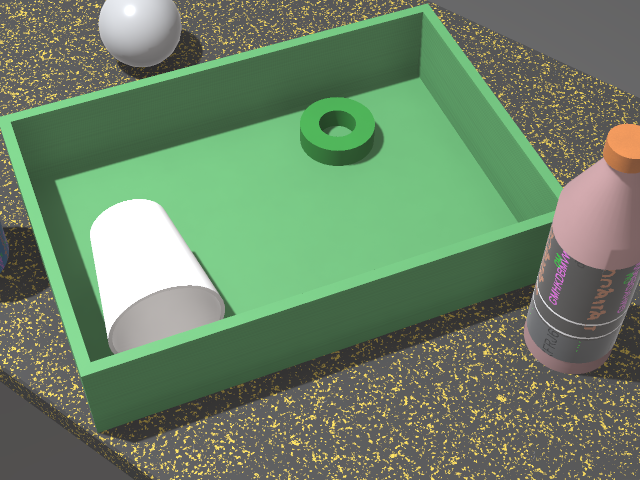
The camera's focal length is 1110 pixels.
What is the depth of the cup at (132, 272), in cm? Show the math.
Actual size ≈ 7.0 cm
Edges: (98, 284), (192, 254)
Size in pixels = √((192 − 98)² + (284 − 254)²) = 99 px
Distance = focal length × actual size ÷ size in pixels = 1110 × 7.0 ÷ 99 = 78.5 cm
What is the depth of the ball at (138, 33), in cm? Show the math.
Actual size ≈ 7.1 cm
Edges: (100, 33), (180, 33)
Size in pixels = 180 − 100 = 80 px
Distance = focal length × actual size ÷ size in pixels = 1110 × 7.1 ÷ 80 = 98.5 cm
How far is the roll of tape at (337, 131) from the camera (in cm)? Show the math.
Actual size ≈ 6.3 cm
Edges: (300, 131), (374, 131)
Size in pixels = 374 − 300 = 74 px
Distance = focal length × actual size ÷ size in pixels = 1110 × 6.3 ÷ 74 = 94.5 cm
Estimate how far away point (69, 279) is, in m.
0.870
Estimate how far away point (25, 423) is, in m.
1.520
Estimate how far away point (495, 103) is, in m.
0.896
